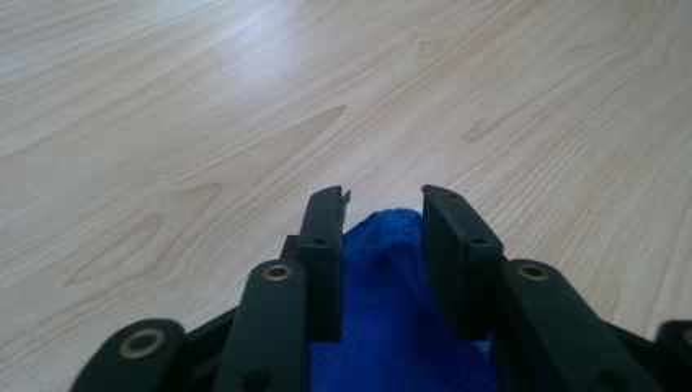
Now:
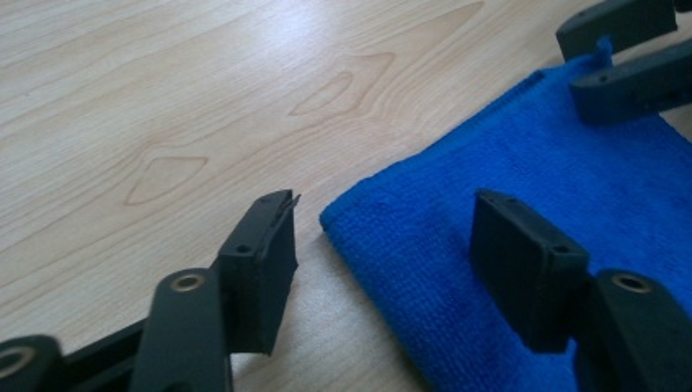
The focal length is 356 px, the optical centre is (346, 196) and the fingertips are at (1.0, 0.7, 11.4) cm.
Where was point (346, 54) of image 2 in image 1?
[162, 189]
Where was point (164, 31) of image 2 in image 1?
out of view
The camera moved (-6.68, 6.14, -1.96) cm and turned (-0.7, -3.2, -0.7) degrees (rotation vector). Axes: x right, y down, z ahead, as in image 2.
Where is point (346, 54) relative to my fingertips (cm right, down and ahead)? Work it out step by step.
Match in image 1: (162, 189)
Lens distortion: small
Without the rotation = (162, 189) rotated by (0.7, 3.2, 0.7) degrees = (187, 183)
Shift in x = 187 - 346 = -159 px
Pixels from centre = 187 - 346 = -159 px
Depth = (focal length · move right - pixels from centre · move ahead) / shift = (356 · (-6.68) - (-159) · (-1.96)) / (-159) = (-2378.08 - 311.64) / (-159) = -2689.72 / (-159) = 16.9 cm
Right of the camera = (x - centre x) · depth / focal length = (346 - 346) · 16.9 / 356 = 0.0 cm
Down from the camera = (y - centre y) · depth / focal length = (54 - 196) · 16.9 / 356 = -6.7 cm
From the fingertips = (right, down, depth) - fingertips = (0.0, -6.7, 16.9) - (1.0, 0.7, 11.4) = (-1.0, -7.4, 5.5) cm
Is that point where the fingertips would close? no
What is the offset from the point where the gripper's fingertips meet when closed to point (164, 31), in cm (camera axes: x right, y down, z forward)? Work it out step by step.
Match in image 1: out of view, so can't triangulate
Estimated depth ≈ 16.3 cm
Right of the camera ≈ -8.5 cm
Down from the camera ≈ -7.6 cm
From the fingertips = (right, down, depth) - fingertips = (-8.5, -7.6, 16.3) - (1.0, 0.7, 11.4) = (-9.5, -8.3, 4.9) cm
Is that point where the fingertips would close? no
